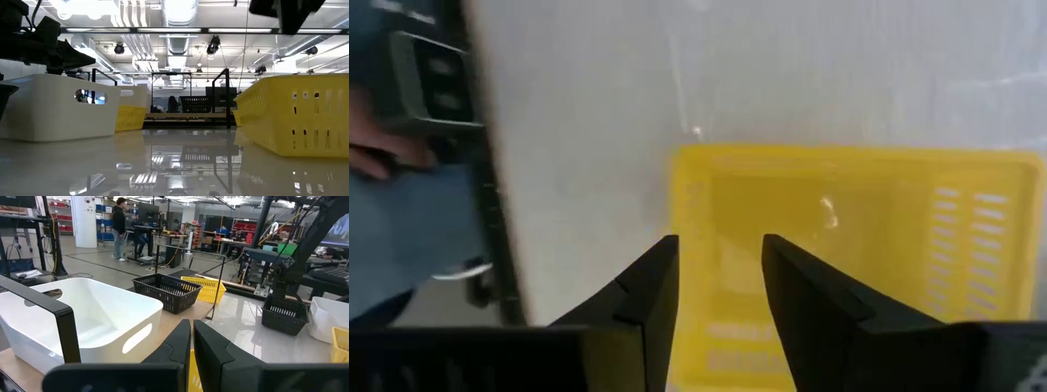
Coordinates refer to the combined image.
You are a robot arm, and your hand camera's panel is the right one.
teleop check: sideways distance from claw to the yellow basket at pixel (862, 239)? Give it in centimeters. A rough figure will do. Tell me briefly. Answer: Something like 9 centimeters to the right.
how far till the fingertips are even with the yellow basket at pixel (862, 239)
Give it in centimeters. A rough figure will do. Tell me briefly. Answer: Around 9 centimeters forward.
